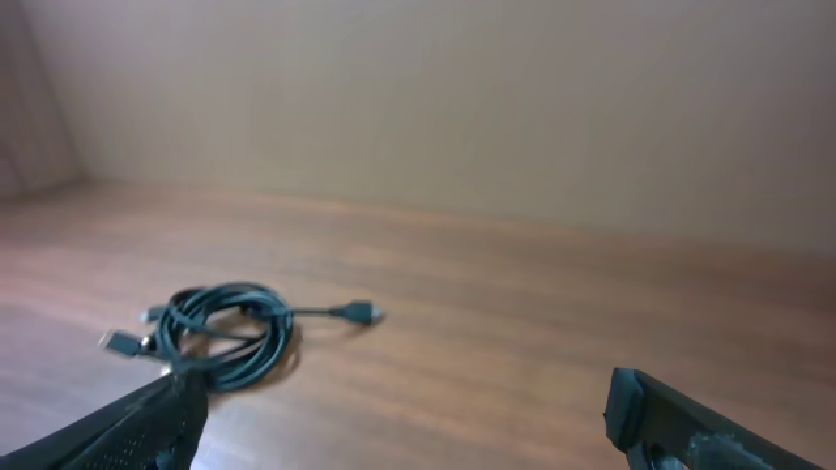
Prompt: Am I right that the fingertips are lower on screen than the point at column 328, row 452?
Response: no

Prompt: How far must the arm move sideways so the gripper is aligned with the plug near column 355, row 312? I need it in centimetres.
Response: left: 5.8 cm

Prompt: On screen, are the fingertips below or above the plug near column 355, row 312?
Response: below

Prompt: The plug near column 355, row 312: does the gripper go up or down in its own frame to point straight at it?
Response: down

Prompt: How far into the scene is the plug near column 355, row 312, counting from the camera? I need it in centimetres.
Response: 41.3 cm

